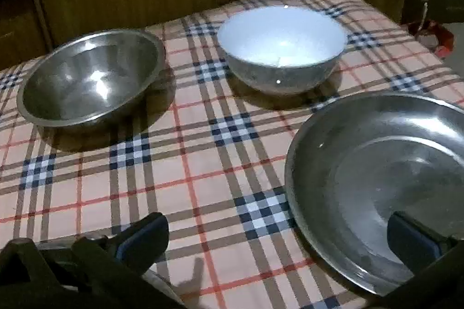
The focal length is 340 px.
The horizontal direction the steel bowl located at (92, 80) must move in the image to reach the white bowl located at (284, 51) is right.
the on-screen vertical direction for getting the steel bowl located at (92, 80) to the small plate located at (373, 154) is down
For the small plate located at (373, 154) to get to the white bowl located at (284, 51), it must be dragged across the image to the left.
